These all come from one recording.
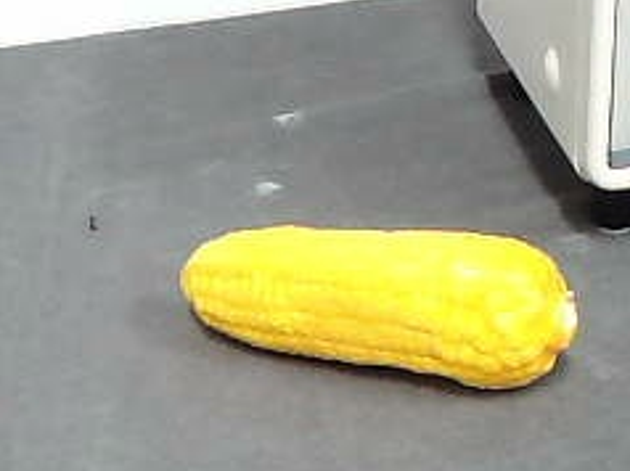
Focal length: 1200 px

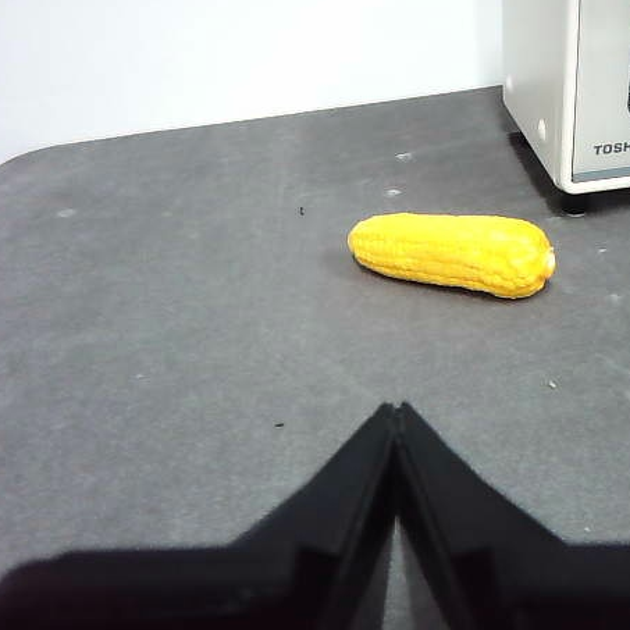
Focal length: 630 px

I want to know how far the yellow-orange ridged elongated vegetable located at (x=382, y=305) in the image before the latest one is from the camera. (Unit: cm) about 36.6 centimetres
